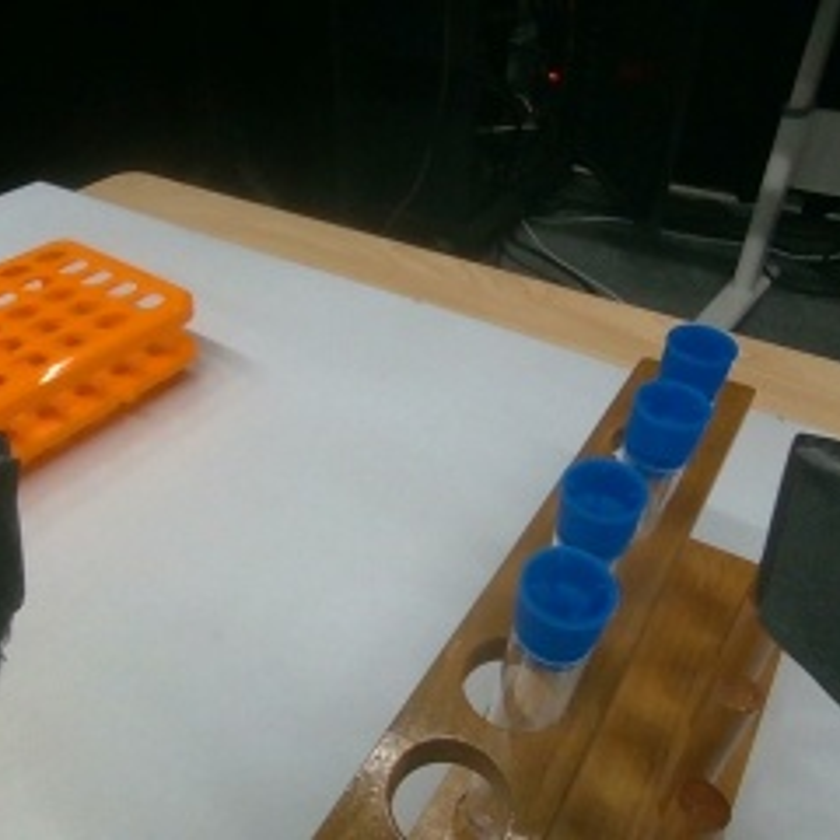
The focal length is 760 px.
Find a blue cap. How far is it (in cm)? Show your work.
Location: (565, 586)
Edges: (532, 656), (588, 555)
Size in the image = √((588 − 532)² + (656 − 555)²) = 115 px
Physical size ≈ 2.0 cm
Depth = focal length × physical size ÷ size in the image = 760 × 2.0 ÷ 115 = 13.2 cm
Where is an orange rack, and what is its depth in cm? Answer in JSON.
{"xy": [29, 348], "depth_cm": 35.6}
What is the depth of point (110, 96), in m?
1.48
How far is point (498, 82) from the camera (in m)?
1.80
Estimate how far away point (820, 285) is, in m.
1.64
